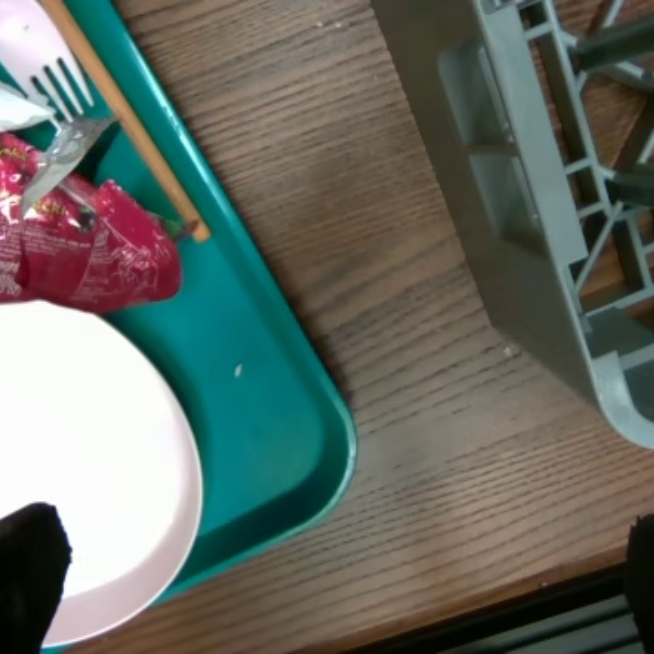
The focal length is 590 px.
**If the photo were rotated 90 degrees clockwise, which would be further left: the red snack wrapper near (20, 229) or the fork near (39, 53)?
(A) the red snack wrapper
(B) the fork**
A

**From the camera's view, which way should the gripper move to get away from the fork near (39, 53): right or left?
(A) left
(B) right**
B

**Moving the red snack wrapper near (20, 229) which way, right or left, would make it more off-centre in the picture?
(A) right
(B) left**
B

**Using screen coordinates where y increases downward, is the dy needed to move a cursor from the fork near (39, 53) to the red snack wrapper near (20, 229) positive or negative?
(A) positive
(B) negative**
A

